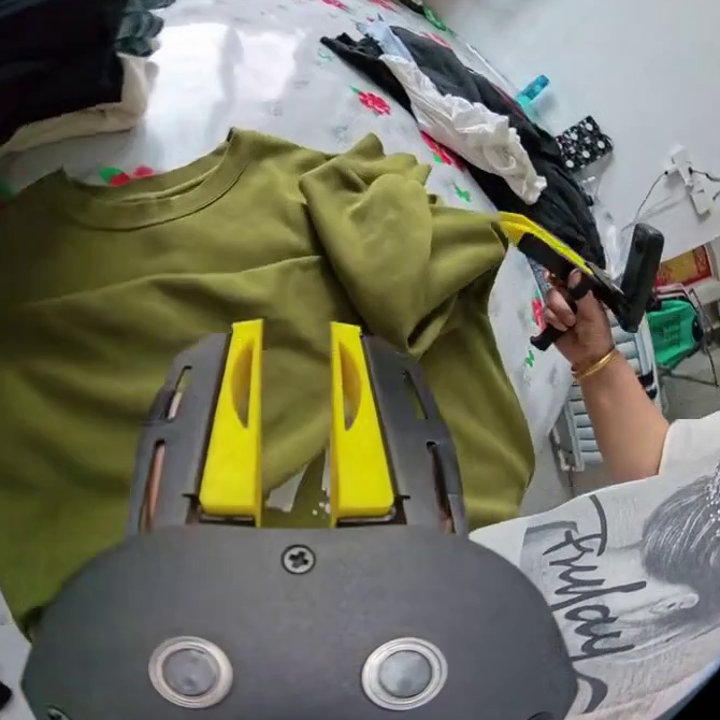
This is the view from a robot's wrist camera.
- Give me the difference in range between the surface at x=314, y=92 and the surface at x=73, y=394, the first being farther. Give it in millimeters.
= 264
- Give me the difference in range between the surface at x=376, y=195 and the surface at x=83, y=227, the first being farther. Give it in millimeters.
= 143
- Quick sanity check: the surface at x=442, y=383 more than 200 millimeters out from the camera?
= yep
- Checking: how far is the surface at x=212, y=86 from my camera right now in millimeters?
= 347
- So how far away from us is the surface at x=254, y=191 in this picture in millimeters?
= 343
